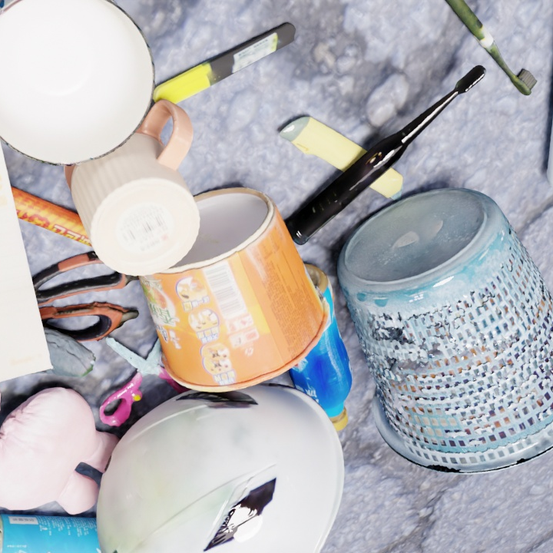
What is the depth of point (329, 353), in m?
0.692
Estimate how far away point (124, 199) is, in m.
0.480
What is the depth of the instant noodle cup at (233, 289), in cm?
58.1
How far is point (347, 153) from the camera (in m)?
0.620
